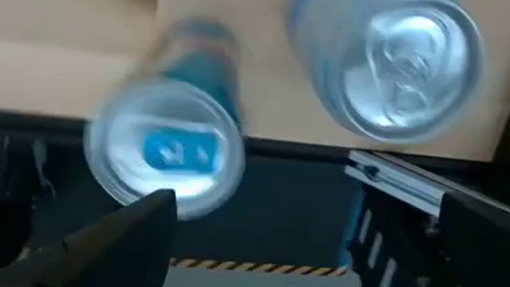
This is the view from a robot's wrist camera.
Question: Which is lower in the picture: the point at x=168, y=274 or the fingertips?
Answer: the point at x=168, y=274

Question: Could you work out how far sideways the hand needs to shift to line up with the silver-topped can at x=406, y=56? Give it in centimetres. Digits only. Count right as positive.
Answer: 3.9

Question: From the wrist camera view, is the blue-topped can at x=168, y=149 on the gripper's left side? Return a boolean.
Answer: true

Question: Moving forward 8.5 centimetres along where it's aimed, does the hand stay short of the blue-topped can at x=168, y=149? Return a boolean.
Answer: false

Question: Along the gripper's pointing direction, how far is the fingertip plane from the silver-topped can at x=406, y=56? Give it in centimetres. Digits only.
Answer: 5.7

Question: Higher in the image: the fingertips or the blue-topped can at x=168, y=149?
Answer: the blue-topped can at x=168, y=149

